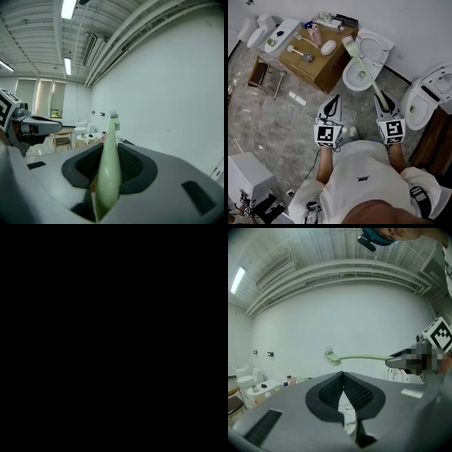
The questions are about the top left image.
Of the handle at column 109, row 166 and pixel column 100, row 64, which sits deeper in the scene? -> pixel column 100, row 64
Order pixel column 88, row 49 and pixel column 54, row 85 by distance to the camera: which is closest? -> pixel column 88, row 49
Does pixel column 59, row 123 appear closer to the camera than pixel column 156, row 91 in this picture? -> yes
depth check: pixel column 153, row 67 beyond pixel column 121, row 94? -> no
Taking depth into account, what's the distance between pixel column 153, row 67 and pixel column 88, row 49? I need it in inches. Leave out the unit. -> 64.5
